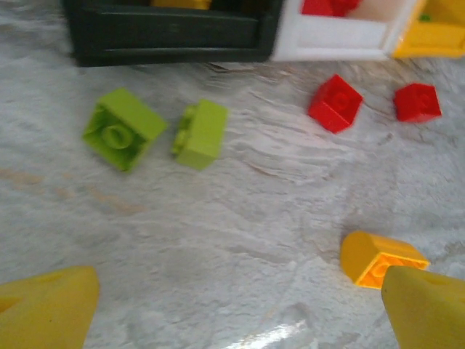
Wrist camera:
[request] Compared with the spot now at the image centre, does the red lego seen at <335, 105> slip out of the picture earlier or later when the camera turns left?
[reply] earlier
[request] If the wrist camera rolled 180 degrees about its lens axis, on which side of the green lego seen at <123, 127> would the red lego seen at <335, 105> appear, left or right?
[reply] left
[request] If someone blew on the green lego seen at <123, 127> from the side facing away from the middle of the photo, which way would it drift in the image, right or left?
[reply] right
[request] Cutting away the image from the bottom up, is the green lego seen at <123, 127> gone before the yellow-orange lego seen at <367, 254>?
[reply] no
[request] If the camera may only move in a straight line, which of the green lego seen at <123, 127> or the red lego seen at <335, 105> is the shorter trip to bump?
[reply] the green lego
